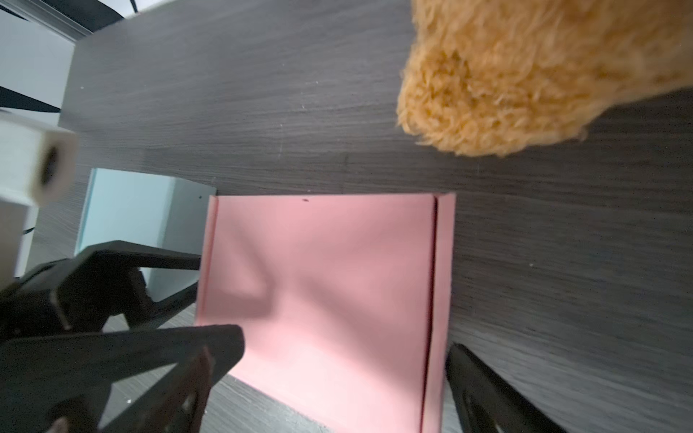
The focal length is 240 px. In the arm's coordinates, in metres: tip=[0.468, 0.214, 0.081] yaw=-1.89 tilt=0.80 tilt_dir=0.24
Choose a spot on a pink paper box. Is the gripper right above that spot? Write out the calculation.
Pink paper box: at (326, 272)
Where the gripper would land: (351, 341)
Gap right in the image ≈ -0.013 m
Gap up in the image ≈ 0.029 m
Image right, in the arm's axes = (cos(yaw), sin(yaw)) = (cos(-1.89), sin(-1.89)) = (-0.314, -0.949)
Image up, in the arm's axes = (-sin(yaw), cos(yaw)) = (0.949, -0.314)
Move = gap right * image right + gap up * image up = -0.013 * (-0.314, -0.949) + 0.029 * (0.949, -0.314) = (0.032, 0.003) m
New position = tip + move = (0.468, 0.214) + (0.032, 0.003) = (0.500, 0.217) m
Distance to move = sqrt(0.032^2 + 0.003^2) = 0.032 m
Lined up (within 0.02 m)? 0.032 >= 0.02, so no
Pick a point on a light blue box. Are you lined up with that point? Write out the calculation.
Light blue box: at (140, 208)
Where the gripper would land: (351, 341)
Gap right in the image ≈ -0.194 m
Gap up in the image ≈ 0.080 m
Image right, in the arm's axes = (cos(yaw), sin(yaw)) = (cos(-1.89), sin(-1.89)) = (-0.314, -0.949)
Image up, in the arm's axes = (-sin(yaw), cos(yaw)) = (0.949, -0.314)
Move = gap right * image right + gap up * image up = -0.194 * (-0.314, -0.949) + 0.080 * (0.949, -0.314) = (0.137, 0.159) m
New position = tip + move = (0.468, 0.214) + (0.137, 0.159) = (0.605, 0.373) m
Distance to move = sqrt(0.137^2 + 0.159^2) = 0.210 m
Lined up (within 0.02 m)? 0.210 >= 0.02, so no
